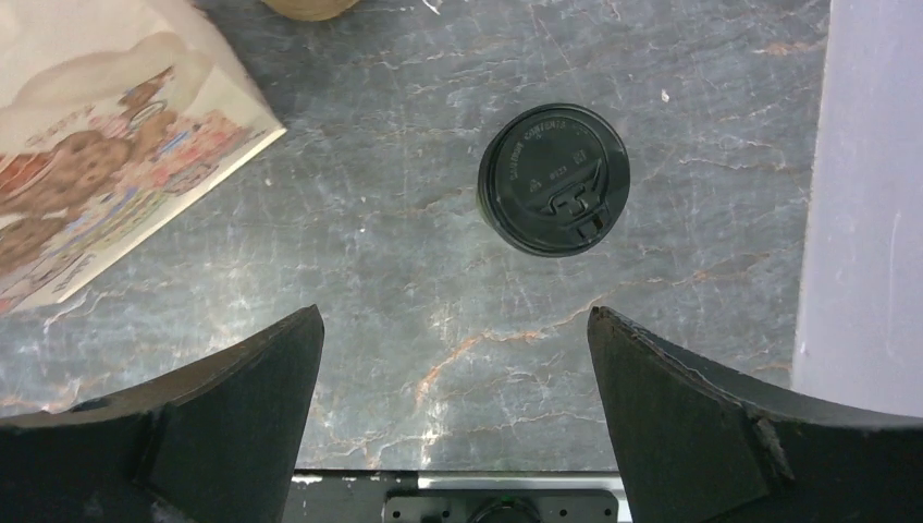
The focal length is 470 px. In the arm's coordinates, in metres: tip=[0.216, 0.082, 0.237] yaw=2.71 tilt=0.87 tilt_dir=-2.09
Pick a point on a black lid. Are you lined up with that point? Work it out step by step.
Black lid: at (552, 179)
Going straight down, the gripper lands at: (427, 276)
Offset right in the picture: about 0.066 m
Offset up in the picture: about 0.061 m
Picture right, in the arm's axes = (cos(yaw), sin(yaw)) = (cos(2.71), sin(2.71)) = (-0.908, 0.418)
Picture up, in the arm's axes = (-sin(yaw), cos(yaw)) = (-0.418, -0.908)
Move = offset right * picture right + offset up * picture up = 0.066 * (-0.908, 0.418) + 0.061 * (-0.418, -0.908) = (-0.085, -0.028) m
Goal = tip + move = (0.216, 0.082) + (-0.085, -0.028) = (0.131, 0.054) m
Distance to move = sqrt((-0.085)^2 + (-0.028)^2) = 0.089 m
Lined up (within 0.02 m)? 0.089 >= 0.02, so no
